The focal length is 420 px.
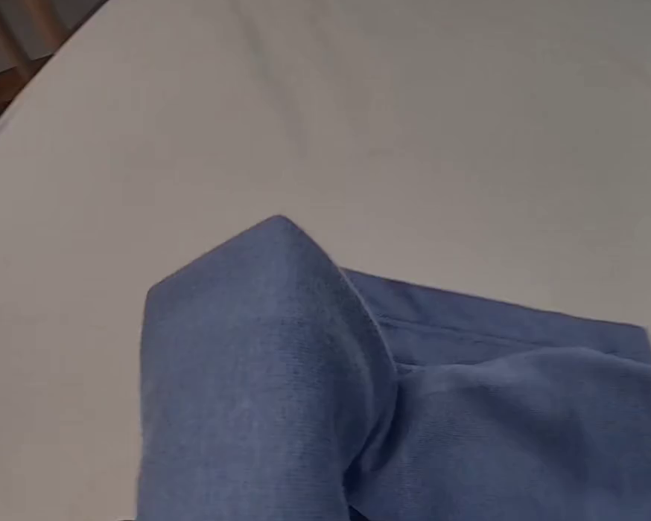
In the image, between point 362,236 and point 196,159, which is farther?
point 196,159

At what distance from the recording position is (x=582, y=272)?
197 mm

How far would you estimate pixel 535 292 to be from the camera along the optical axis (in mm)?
192

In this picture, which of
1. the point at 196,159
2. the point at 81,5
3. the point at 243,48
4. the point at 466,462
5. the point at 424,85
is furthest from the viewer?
the point at 81,5

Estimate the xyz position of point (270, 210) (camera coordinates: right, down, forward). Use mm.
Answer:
(-29, -27, 224)

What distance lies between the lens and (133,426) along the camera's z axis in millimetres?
159

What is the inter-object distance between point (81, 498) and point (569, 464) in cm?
19.8

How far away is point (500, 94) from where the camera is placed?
282mm

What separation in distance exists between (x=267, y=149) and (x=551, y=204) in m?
0.168

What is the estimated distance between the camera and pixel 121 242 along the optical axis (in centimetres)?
21.8

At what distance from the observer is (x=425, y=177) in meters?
0.234

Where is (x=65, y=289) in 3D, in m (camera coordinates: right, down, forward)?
(-0.142, 0.012, 0.202)

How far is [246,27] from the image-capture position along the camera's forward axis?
358 millimetres

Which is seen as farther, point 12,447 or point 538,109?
point 538,109

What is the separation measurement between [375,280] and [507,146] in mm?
138

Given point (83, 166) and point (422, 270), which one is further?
point (83, 166)

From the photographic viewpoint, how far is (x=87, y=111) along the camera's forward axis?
304 millimetres

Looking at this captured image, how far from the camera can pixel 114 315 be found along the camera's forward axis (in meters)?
0.191

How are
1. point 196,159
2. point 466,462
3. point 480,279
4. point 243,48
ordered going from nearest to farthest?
point 466,462 → point 480,279 → point 196,159 → point 243,48

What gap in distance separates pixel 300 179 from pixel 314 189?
1.1 centimetres

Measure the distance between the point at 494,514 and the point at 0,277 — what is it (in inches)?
11.29

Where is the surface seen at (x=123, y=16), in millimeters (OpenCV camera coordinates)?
(-226, -307, 425)

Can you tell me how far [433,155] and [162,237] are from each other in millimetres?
161
